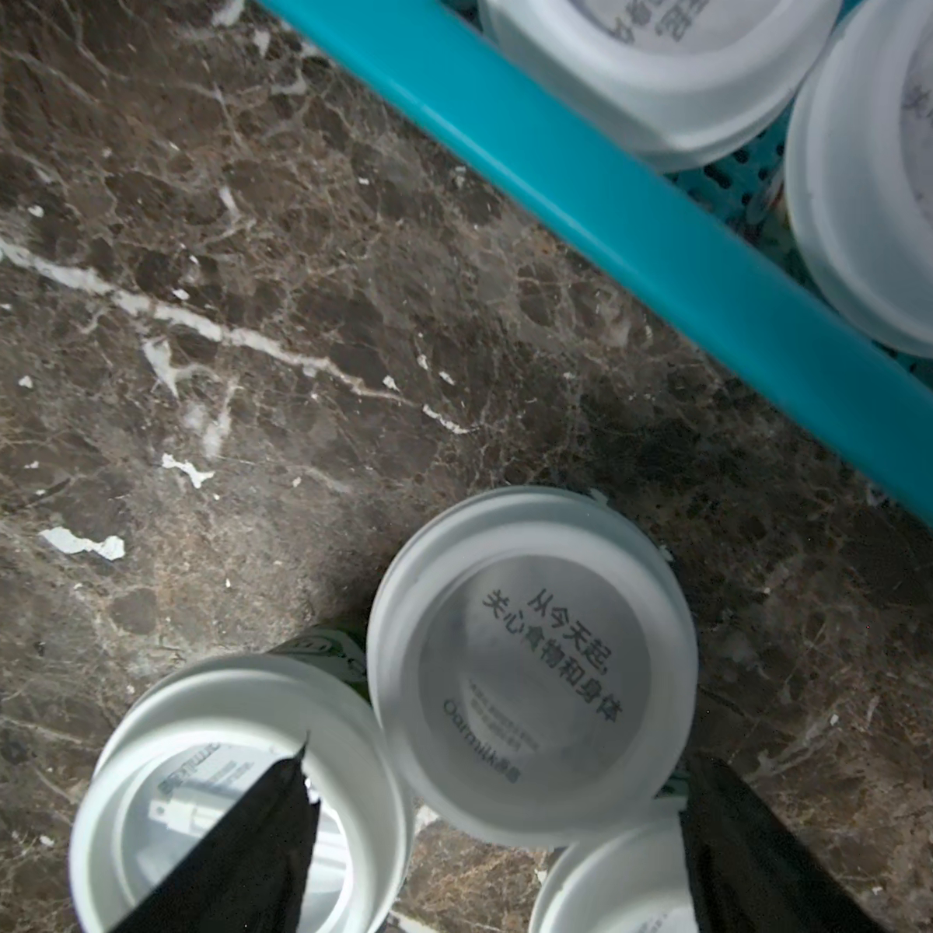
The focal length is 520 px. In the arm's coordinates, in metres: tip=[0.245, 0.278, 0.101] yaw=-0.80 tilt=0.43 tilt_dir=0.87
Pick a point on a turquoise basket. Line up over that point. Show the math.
Turquoise basket: pixel (713, 289)
Spot straight below the gripper: (497, 721)
Error right in the image ≈ 0.031 m
Error up in the image ≈ 0.076 m
Image right, in the arm's axes = (cos(yaw), sin(yaw)) = (cos(-0.80), sin(-0.80)) = (0.697, -0.717)
Image up, in the arm's axes = (-sin(yaw), cos(yaw)) = (0.717, 0.697)
Move = error right × image right + error up × image up = 0.031 × (0.697, -0.717) + 0.076 × (0.717, 0.697) = (0.076, 0.031) m
Goal = tip + move = (0.245, 0.278) + (0.076, 0.031) = (0.321, 0.309) m
Length of the move = √(0.076² + 0.031²) = 0.082 m
Lined up to begin with (within 0.02 m)? 0.082 ≥ 0.02, so no
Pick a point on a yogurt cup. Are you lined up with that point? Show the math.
Yogurt cup: pixel (532, 633)
Spot straight below the gripper: (497, 721)
Error right in the image ≈ 0.007 m
Error up in the image ≈ 0.019 m
Image right, in the arm's axes = (cos(yaw), sin(yaw)) = (cos(-0.80), sin(-0.80)) = (0.697, -0.717)
Image up, in the arm's axes = (-sin(yaw), cos(yaw)) = (0.717, 0.697)
Move = error right × image right + error up × image up = 0.007 × (0.697, -0.717) + 0.019 × (0.717, 0.697) = (0.019, 0.008) m
Goal = tip + move = (0.245, 0.278) + (0.019, 0.008) = (0.264, 0.286) m
Length of the move = √(0.019² + 0.008²) = 0.021 m
Lined up (within 0.02 m)? 0.021 ≥ 0.02, so no
